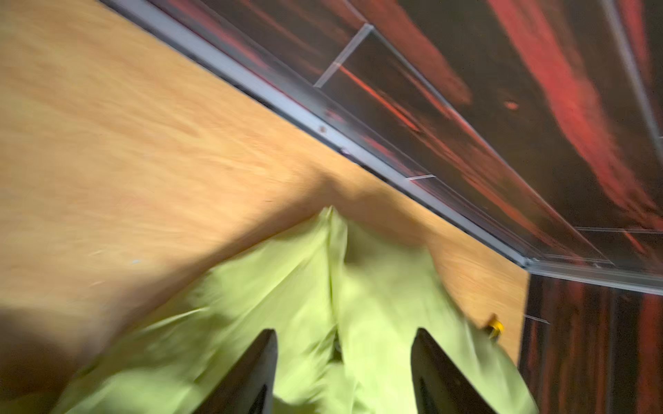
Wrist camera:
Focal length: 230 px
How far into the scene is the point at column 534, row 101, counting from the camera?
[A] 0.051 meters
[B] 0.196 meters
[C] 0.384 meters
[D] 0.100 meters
[B]
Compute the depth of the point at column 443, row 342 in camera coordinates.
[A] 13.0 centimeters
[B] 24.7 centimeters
[B]
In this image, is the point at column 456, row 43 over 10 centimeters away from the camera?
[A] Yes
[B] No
[A]
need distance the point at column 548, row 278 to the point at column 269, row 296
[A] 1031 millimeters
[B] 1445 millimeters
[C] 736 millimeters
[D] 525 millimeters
[C]
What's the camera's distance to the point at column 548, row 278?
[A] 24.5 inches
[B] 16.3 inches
[A]
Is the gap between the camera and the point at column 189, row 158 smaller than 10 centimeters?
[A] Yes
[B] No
[B]
